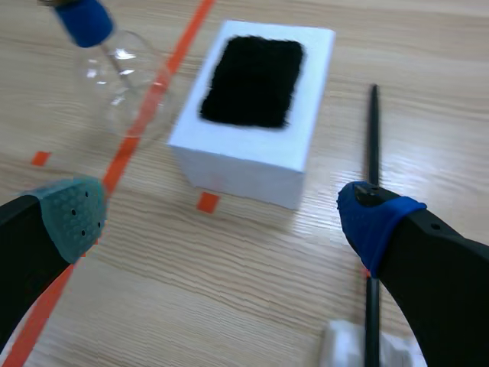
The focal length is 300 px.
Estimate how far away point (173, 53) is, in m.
0.399
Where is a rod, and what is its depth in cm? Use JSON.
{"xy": [372, 292], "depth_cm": 23.0}
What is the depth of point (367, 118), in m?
0.321
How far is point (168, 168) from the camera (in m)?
0.323
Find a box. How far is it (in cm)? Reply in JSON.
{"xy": [257, 164], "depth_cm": 22.4}
